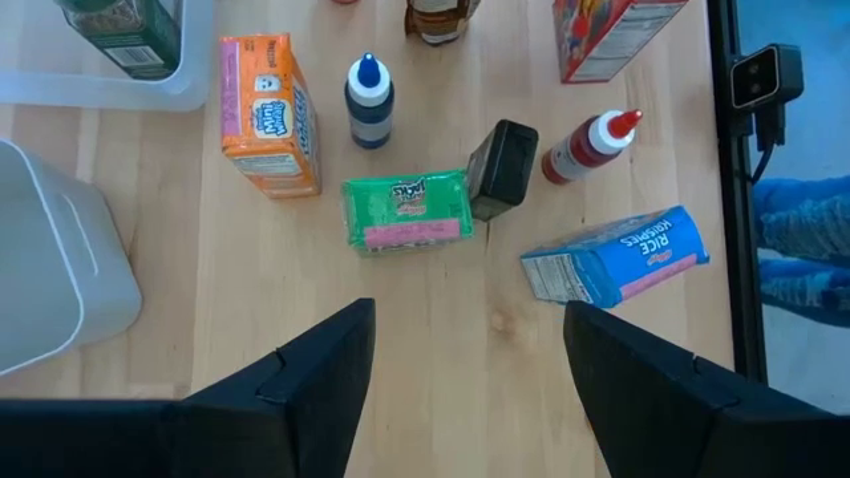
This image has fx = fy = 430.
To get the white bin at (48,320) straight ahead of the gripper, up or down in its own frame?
In the gripper frame, the vertical direction toward the white bin at (48,320) is down.
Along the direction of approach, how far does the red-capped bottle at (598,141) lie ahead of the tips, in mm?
Still 208 mm.
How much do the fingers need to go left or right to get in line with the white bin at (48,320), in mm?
It comes to 298 mm to the left.
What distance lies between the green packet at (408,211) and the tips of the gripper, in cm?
The fingertips are 13.7 cm from the green packet at (408,211).
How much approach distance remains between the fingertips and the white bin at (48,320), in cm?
18.4 cm more.
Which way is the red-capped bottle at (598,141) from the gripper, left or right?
Pretty sure it's right.
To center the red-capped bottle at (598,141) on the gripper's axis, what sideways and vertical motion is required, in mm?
The alignment correction needed for the red-capped bottle at (598,141) in gripper coordinates is 107 mm to the right and 20 mm up.
